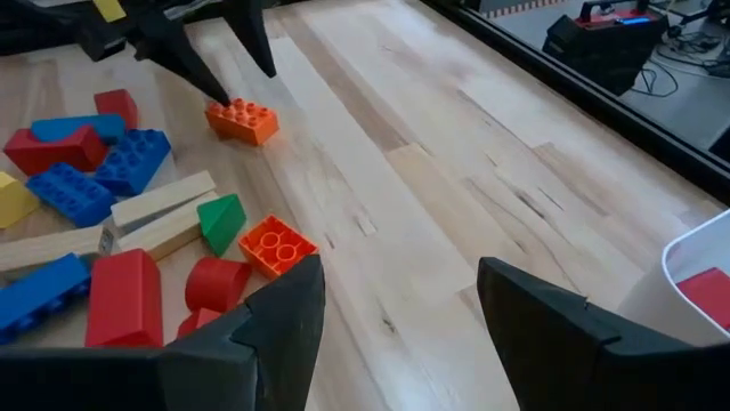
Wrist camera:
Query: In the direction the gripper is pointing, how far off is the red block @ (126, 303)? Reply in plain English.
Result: The approach-axis offset between the TCP and the red block @ (126, 303) is 8.5 centimeters.
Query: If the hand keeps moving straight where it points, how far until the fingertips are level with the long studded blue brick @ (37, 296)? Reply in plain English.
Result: Projected onto the approach axis, the distance from the fingertips to the long studded blue brick @ (37, 296) comes to 9.0 centimeters.
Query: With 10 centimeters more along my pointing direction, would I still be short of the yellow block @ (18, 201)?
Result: Yes
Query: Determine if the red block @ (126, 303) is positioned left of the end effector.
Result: Yes
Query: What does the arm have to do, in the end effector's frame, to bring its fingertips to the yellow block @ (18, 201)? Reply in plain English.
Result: In the end effector's own frame, reaching the yellow block @ (18, 201) takes a move of 28.5 centimeters to the left, 4.0 centimeters down and 17.4 centimeters forward.
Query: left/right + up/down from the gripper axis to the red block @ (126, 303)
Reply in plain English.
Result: Aligning the claw with the red block @ (126, 303) in the gripper frame takes 15.3 centimeters to the left and 7.1 centimeters down.
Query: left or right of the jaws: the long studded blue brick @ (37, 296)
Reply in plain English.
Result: To line up with the long studded blue brick @ (37, 296), the gripper must shift left.
